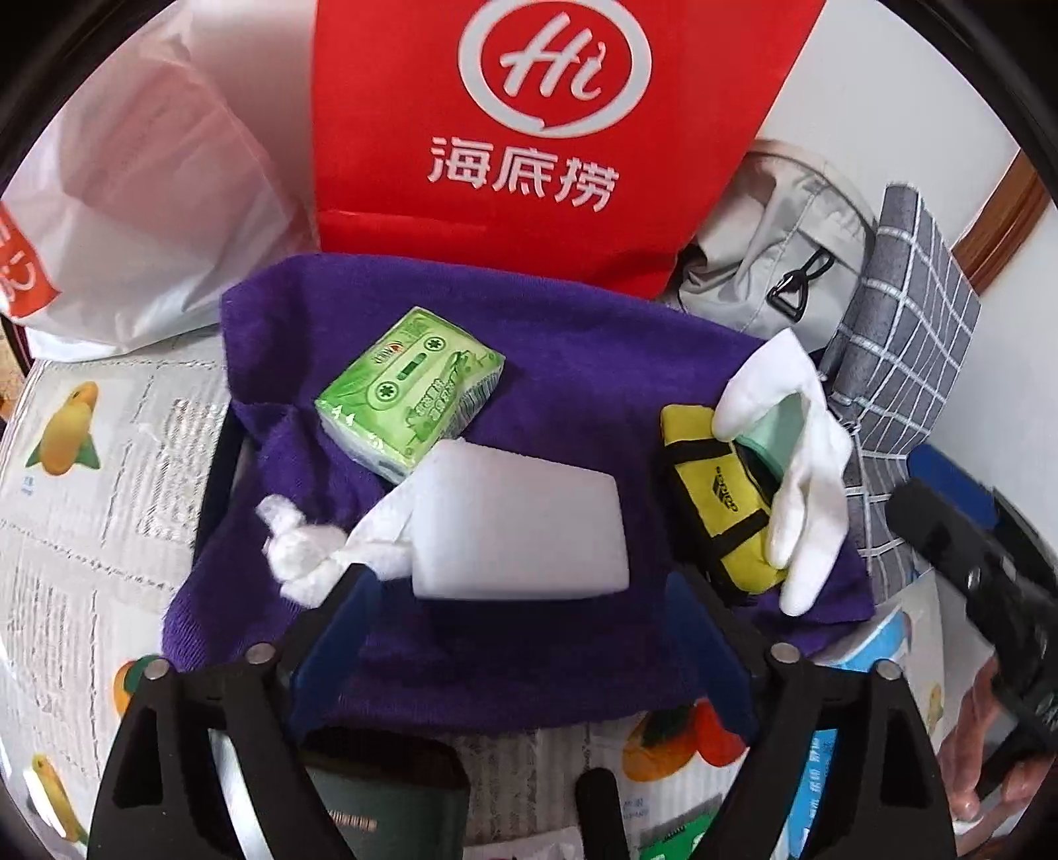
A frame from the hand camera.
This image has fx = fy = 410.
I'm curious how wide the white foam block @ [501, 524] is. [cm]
Approx. 5.0 cm
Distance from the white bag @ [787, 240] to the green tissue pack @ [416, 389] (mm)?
Approx. 267 mm
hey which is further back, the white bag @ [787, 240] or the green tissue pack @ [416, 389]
The white bag
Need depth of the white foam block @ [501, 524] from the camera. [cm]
Approx. 13.0 cm
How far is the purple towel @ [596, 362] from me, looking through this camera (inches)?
Approx. 9.1 in
